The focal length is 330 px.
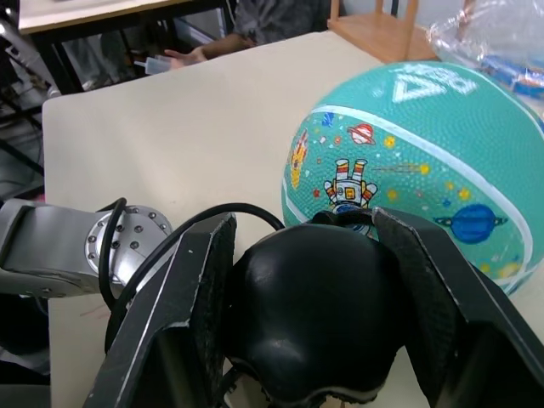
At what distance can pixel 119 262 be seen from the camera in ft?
0.71

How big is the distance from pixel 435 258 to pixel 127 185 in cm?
42.6

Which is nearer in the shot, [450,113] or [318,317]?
[318,317]

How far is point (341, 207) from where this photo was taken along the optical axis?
0.593 feet

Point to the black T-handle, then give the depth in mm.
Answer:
[314, 314], 70 mm

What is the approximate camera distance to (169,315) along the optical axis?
59 mm

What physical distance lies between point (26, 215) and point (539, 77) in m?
0.63

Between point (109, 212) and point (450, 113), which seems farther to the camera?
point (109, 212)

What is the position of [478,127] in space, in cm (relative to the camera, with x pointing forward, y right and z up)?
(16.4, 10.3, 3.7)

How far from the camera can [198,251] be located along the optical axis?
0.238ft

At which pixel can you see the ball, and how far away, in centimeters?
(416,170), 16.2 centimeters

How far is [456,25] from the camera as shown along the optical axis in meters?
0.59

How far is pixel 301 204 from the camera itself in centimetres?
20.2

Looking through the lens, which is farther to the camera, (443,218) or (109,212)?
(109,212)

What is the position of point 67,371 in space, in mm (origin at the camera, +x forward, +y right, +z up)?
(258, -162, -134)

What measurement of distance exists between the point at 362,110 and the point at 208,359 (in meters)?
0.16

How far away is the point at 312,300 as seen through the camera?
0.07 meters

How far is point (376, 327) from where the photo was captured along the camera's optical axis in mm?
70

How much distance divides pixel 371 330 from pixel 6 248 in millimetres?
236
